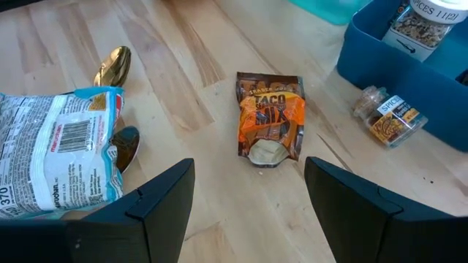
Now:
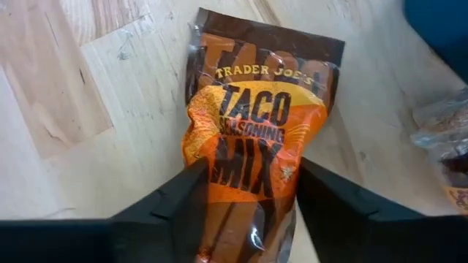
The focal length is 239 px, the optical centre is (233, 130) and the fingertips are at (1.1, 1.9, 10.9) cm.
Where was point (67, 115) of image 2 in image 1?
[190, 118]
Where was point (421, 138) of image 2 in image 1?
[356, 112]
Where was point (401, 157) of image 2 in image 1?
[352, 125]
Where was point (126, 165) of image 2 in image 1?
[221, 137]
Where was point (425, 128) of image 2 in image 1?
[356, 108]
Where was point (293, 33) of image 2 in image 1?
[279, 76]
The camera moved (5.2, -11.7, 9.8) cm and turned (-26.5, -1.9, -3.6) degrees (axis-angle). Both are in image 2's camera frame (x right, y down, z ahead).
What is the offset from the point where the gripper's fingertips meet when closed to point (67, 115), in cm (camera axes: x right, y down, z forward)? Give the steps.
In image 1: (190, 118)
Lens distortion: small
Without the rotation = (190, 118) rotated by (26.5, 1.9, 3.6) degrees = (197, -7)
Shift in x = 197 - 67 = 130 px
Pixels from centre = 197 - 233 = -36 px
Depth = (focal length * move right - pixels from centre * move ahead) / shift = (239 * 5.2 - (-36) * 9.8) / 130 = (1242.8 - (-352.8)) / 130 = 1595.6 / 130 = 12.3 cm
Right of the camera = (x - centre x) * depth / focal length = (67 - 233) * 12.3 / 239 = -8.5 cm
Down from the camera = (y - centre y) * depth / focal length = (115 - 130) * 12.3 / 239 = -0.8 cm
Offset = (right, down, depth) - fingertips = (-8.5, -0.8, 12.3) - (1.1, 1.9, 10.9) = (-9.6, -2.7, 1.4) cm
Would closing now pinch that exact spot? no
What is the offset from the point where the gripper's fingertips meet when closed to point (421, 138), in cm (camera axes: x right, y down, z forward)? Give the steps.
In image 1: (356, 112)
Lens distortion: small
Without the rotation = (356, 112) rotated by (26.5, 1.9, 3.6) degrees = (391, -4)
Shift in y = -4 - 138 = -142 px
Pixels from centre = -4 - 130 = -134 px
Depth = (focal length * move down - pixels from centre * move ahead) / shift = (239 * (-11.7) - (-134) * 9.8) / (-142) = (-2796.3 - (-1313.2)) / (-142) = -1483.1 / (-142) = 10.4 cm
Right of the camera = (x - centre x) * depth / focal length = (421 - 233) * 10.4 / 239 = 8.2 cm
Down from the camera = (y - centre y) * depth / focal length = (138 - 130) * 10.4 / 239 = 0.3 cm
Offset = (right, down, depth) - fingertips = (8.2, 0.3, 10.4) - (1.1, 1.9, 10.9) = (7.1, -1.6, -0.5) cm
Would closing now pinch that exact spot? no
